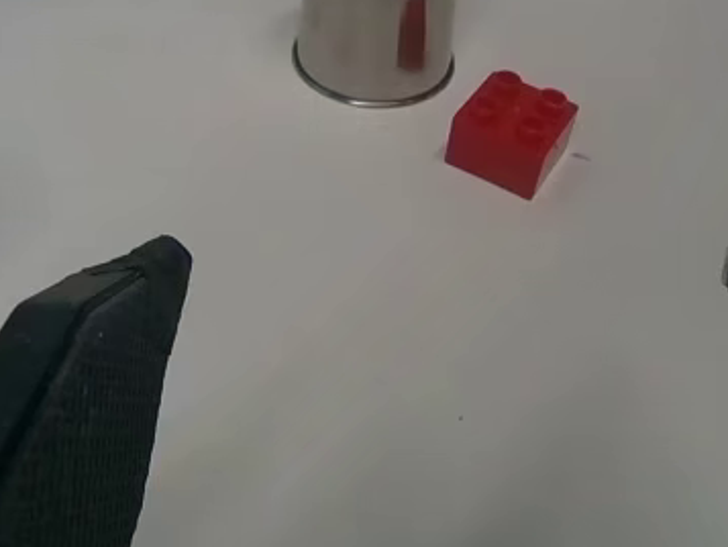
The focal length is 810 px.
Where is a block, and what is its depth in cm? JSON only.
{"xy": [508, 135], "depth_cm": 24.4}
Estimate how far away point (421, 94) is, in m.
0.28
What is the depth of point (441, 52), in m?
0.28
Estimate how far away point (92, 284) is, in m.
0.08
